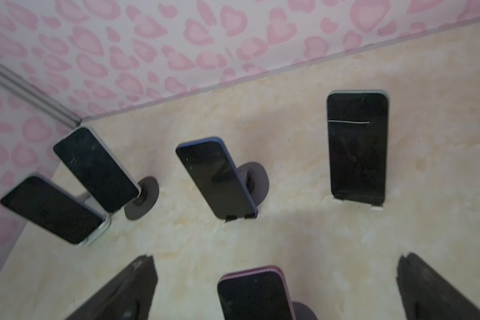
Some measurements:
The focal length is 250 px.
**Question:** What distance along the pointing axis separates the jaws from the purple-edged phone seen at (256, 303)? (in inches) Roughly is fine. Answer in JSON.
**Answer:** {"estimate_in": 3}

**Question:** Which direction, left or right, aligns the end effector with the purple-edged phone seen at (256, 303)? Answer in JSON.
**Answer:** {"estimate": "left"}

